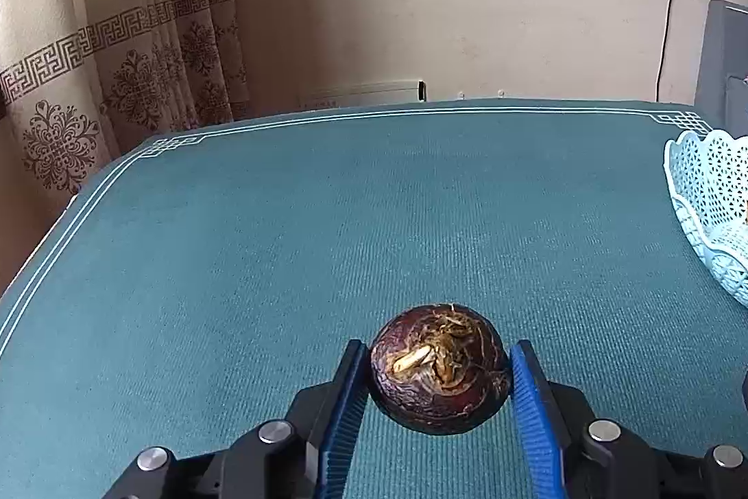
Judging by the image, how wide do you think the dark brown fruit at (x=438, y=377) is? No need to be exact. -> about 0.04 m
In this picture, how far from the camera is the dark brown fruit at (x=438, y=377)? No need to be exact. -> about 0.11 m
